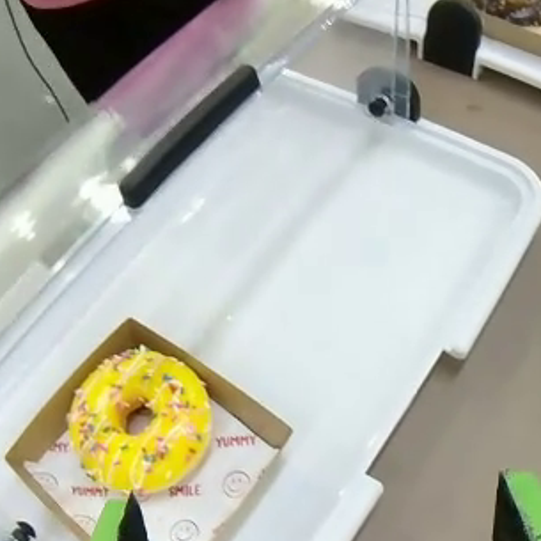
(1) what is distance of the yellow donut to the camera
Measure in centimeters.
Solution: I'd estimate 37.4 cm.
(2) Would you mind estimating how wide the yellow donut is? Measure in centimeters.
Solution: About 9.3 cm, judging by the image.
